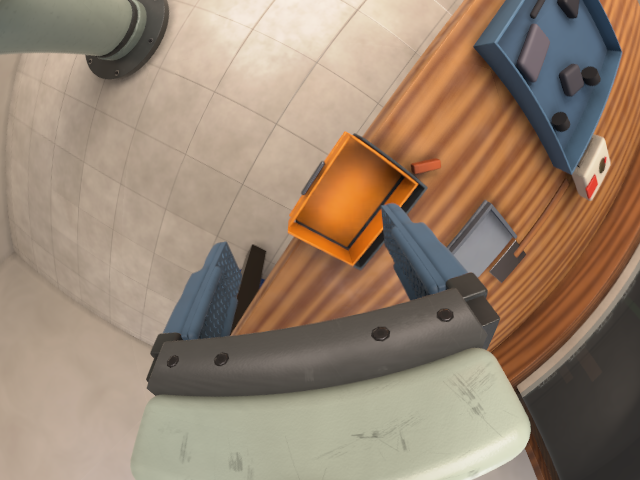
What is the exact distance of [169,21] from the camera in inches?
25.05

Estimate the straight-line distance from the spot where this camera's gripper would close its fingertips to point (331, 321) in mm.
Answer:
91

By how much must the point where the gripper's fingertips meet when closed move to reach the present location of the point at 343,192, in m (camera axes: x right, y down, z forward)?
(0.040, -0.067, 0.186)

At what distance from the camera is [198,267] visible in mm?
1248

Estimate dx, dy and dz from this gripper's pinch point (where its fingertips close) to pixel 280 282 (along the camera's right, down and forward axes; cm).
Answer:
(-5.9, 7.0, 26.7)

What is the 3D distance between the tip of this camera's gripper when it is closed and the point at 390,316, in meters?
0.096

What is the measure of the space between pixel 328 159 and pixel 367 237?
4.56 inches

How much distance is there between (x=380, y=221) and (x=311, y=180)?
105 millimetres

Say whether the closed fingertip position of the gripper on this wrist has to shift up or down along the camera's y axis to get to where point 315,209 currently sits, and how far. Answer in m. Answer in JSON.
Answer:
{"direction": "up", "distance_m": 0.044}

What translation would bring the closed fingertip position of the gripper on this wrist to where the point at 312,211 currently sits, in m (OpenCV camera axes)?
(-0.002, -0.041, 0.197)

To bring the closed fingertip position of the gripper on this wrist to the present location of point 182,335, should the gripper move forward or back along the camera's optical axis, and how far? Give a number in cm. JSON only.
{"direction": "back", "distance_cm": 6.9}

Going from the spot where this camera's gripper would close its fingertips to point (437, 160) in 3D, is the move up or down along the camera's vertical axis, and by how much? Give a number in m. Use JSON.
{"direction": "up", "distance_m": 0.114}

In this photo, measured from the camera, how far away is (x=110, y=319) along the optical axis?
1.441 meters

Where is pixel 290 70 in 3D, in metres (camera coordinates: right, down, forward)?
(-0.115, -0.662, 0.827)

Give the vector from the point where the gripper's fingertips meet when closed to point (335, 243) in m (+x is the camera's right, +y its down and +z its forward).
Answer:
(0.031, 0.003, 0.220)

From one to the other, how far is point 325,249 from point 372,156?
0.138 meters

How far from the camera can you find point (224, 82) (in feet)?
2.699

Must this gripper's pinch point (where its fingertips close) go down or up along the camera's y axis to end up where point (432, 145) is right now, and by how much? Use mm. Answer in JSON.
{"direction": "up", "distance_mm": 137}

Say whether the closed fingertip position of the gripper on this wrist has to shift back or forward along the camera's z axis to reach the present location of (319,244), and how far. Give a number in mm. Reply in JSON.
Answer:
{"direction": "forward", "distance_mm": 175}

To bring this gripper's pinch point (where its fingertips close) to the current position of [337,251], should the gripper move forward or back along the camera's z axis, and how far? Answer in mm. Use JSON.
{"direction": "forward", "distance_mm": 191}
